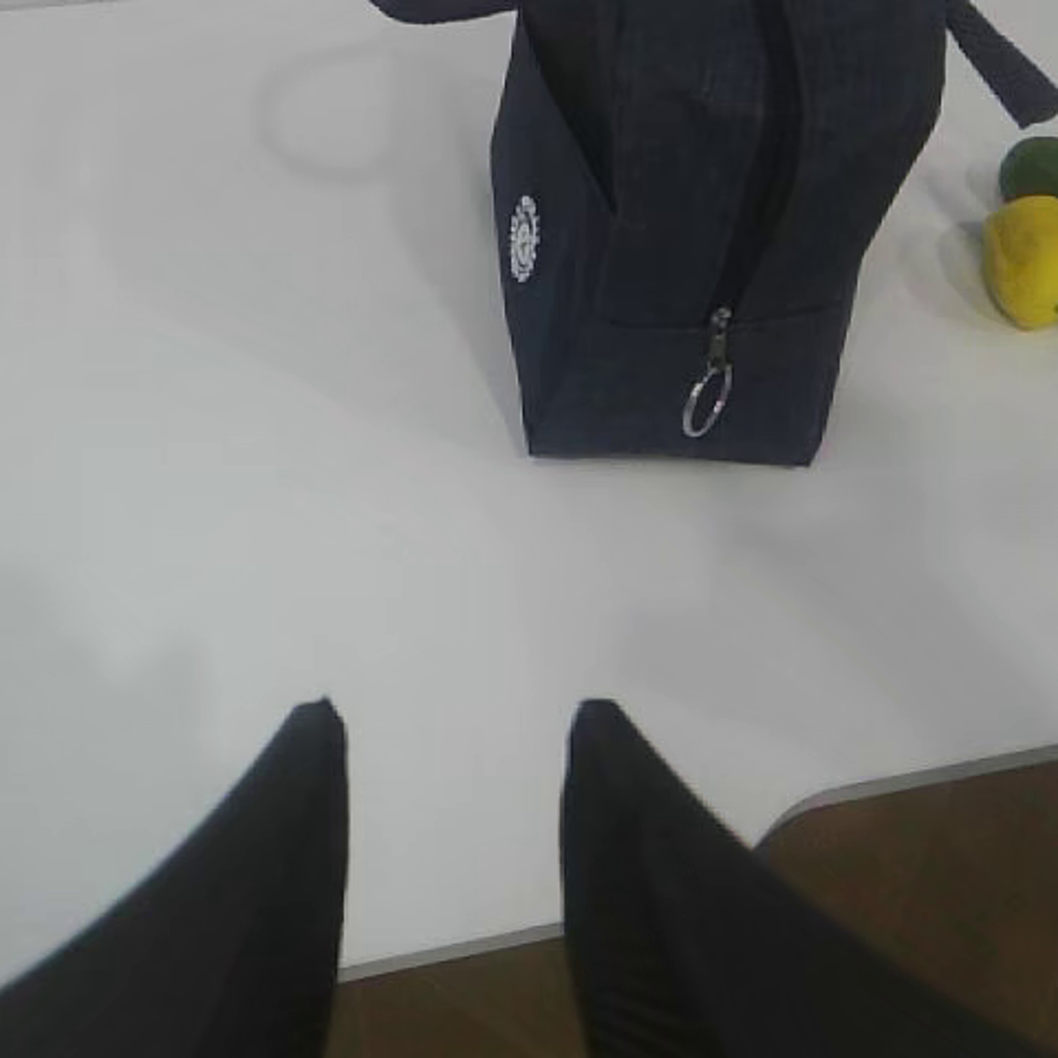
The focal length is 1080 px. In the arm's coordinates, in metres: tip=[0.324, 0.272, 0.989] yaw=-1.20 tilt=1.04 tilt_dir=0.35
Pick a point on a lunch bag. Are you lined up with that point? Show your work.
Lunch bag: at (697, 223)
Going straight down, the gripper lands: below the image
Gap right in the image ≈ 0.091 m
Gap up in the image ≈ 0.261 m
Image right, in the arm's axes = (cos(yaw), sin(yaw)) = (cos(-1.20), sin(-1.20)) = (0.362, -0.932)
Image up, in the arm's axes = (-sin(yaw), cos(yaw)) = (0.932, 0.362)
Move = gap right × image right + gap up × image up = 0.091 × (0.362, -0.932) + 0.261 × (0.932, 0.362) = (0.276, 0.010) m
Goal = tip + move = (0.324, 0.272) + (0.276, 0.010) = (0.600, 0.282) m
Distance to move = √(0.276² + 0.010²) = 0.276 m
Lined up (within 0.02 m)? 0.276 ≥ 0.02, so no
